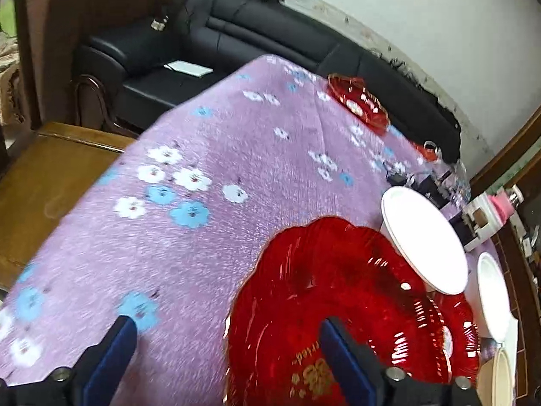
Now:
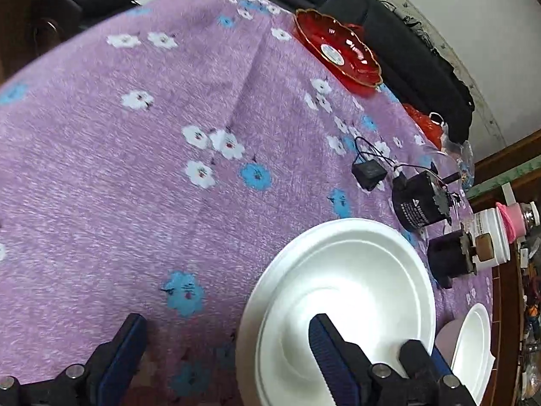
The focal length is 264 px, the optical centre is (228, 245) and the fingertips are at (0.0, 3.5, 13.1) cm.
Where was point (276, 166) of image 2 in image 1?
[352, 175]
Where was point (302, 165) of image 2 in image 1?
[363, 175]
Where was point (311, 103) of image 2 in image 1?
[355, 141]
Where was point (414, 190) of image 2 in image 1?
[425, 189]
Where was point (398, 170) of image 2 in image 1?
[412, 179]
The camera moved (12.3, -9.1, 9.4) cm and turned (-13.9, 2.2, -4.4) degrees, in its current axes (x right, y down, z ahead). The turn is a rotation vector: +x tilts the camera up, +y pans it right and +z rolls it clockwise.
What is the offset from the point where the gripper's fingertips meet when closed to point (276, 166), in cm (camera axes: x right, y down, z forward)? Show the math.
Same point in image 1: (352, 175)
Lens distortion: too large to triangulate
Depth ≈ 18.8 cm
Right of the camera ≈ 3.6 cm
Down from the camera ≈ -5.9 cm
From the fingertips = (right, down, depth) - fingertips = (3.6, -5.9, 18.8) - (0.0, 3.5, 13.1) = (3.6, -9.4, 5.7) cm
Would closing now pinch that exact spot? no
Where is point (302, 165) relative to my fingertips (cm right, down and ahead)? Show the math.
Same point in image 1: (363, 175)
Lens distortion: too large to triangulate
Depth ≈ 20.1 cm
Right of the camera ≈ 6.1 cm
Down from the camera ≈ -6.6 cm
From the fingertips = (right, down, depth) - fingertips = (6.1, -6.6, 20.1) - (0.0, 3.5, 13.1) = (6.1, -10.1, 7.0) cm
Would closing now pinch that exact spot? no
